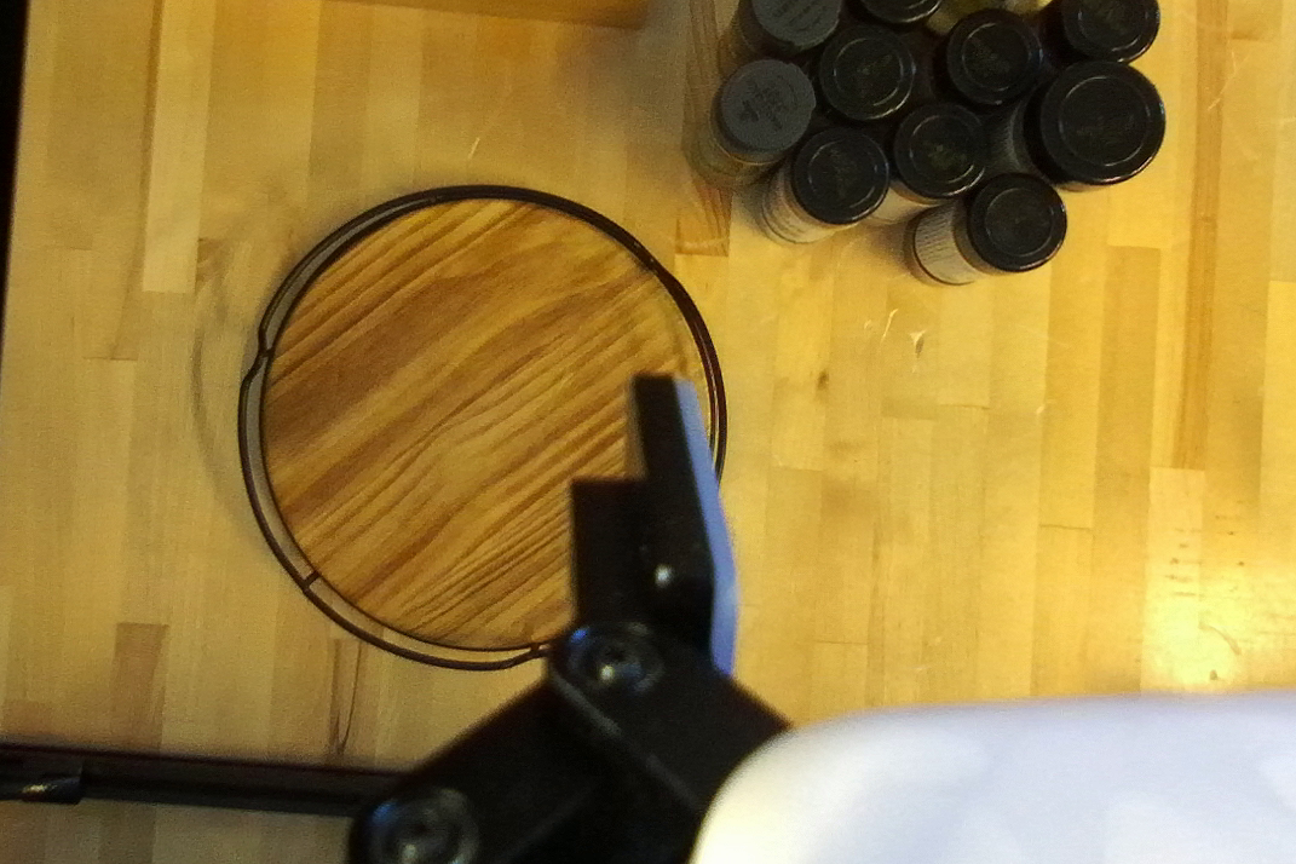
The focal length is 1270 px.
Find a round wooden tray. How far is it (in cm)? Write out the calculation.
Pixel: (472, 317)
Endpoints: (301, 588), (626, 232)
Size in pixels = √((626 − 301)² + (588 − 232)²) = 482 px
Real size ≈ 24.6 cm
Depth = focal length × real size ÷ size in pixels = 1270 × 24.6 ÷ 482 = 64.8 cm
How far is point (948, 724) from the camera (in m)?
0.08
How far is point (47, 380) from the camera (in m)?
0.68
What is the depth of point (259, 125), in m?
0.68
